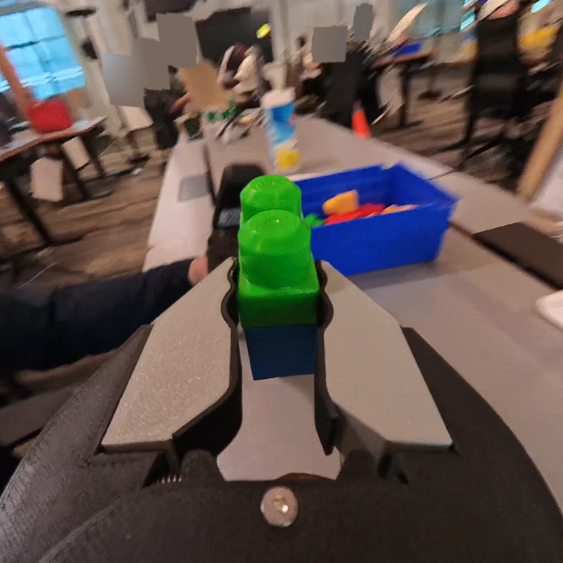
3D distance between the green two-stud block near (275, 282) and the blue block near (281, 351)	3.7 centimetres
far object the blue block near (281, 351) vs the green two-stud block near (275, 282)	the blue block
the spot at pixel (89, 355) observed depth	45.2 centimetres
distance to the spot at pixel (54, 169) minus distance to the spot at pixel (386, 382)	347.5 centimetres
